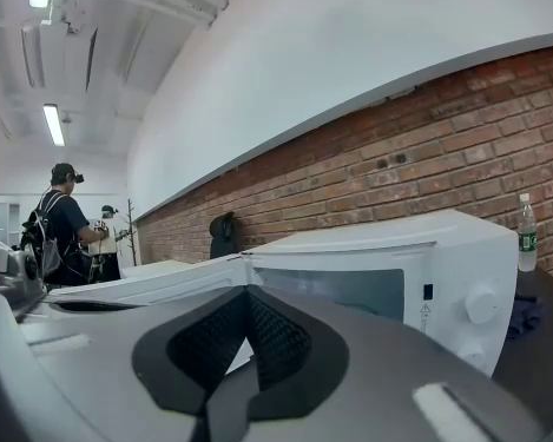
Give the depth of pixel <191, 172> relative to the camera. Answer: The depth is 118 cm.
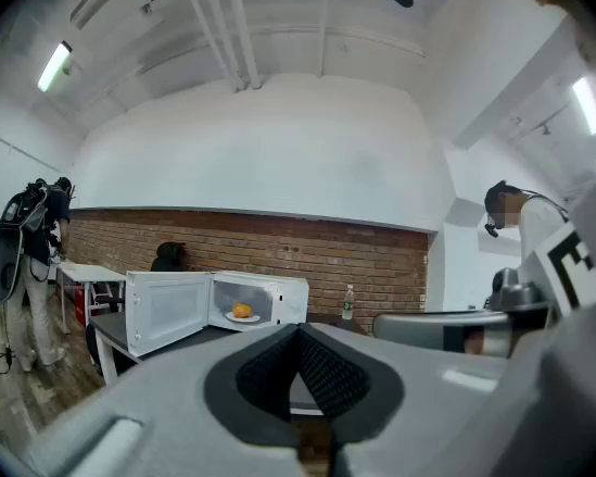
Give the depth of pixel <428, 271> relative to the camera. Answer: The depth is 111 cm.
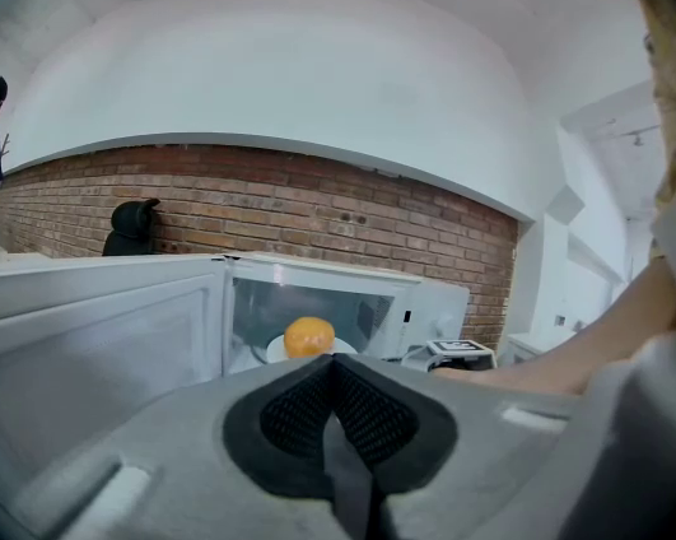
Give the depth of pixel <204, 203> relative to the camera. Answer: The depth is 68 cm.
